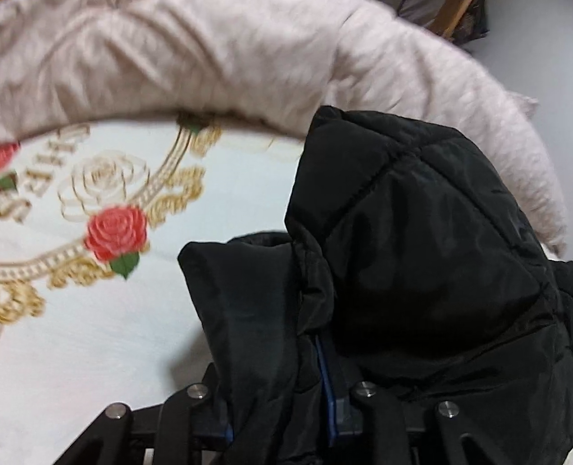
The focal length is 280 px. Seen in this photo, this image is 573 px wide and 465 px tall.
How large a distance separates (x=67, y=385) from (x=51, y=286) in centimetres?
8.4

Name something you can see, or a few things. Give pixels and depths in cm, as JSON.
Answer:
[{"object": "rolled pale pink duvet", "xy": [193, 45], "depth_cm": 27.7}, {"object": "black quilted puffer jacket", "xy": [419, 249], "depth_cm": 9.7}]

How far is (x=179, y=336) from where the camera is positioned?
181 mm

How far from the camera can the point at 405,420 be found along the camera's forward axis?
0.206 ft

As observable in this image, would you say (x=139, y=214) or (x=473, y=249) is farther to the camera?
(x=139, y=214)

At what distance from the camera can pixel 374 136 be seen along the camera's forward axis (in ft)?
0.406

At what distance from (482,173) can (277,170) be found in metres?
0.259

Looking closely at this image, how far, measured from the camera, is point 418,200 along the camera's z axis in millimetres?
103

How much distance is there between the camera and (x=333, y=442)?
58 mm

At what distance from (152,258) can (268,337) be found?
172mm

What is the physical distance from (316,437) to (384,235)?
7.5 centimetres

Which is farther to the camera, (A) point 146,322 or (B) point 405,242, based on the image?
(A) point 146,322

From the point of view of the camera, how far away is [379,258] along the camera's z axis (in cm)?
9.9

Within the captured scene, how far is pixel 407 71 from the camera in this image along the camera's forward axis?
378mm

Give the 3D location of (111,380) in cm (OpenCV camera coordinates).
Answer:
(-12.0, 9.7, 14.1)

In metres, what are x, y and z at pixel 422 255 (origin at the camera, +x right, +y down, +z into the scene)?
(0.052, 0.008, 0.096)

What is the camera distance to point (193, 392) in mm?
71

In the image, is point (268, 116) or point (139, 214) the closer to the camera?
point (139, 214)
